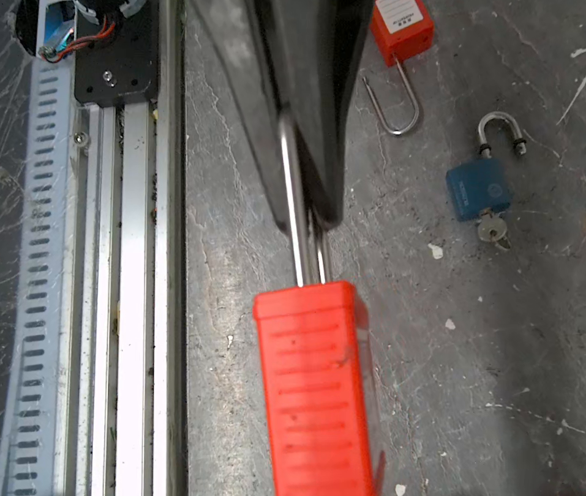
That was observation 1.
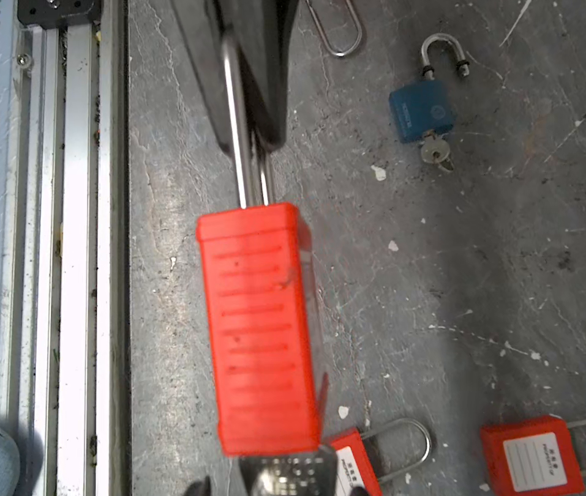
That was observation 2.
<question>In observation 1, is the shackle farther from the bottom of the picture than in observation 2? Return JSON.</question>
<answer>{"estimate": "no"}</answer>
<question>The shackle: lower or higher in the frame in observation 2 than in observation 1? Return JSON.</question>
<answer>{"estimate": "higher"}</answer>
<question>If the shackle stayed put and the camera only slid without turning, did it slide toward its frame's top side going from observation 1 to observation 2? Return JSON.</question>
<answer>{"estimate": "no"}</answer>
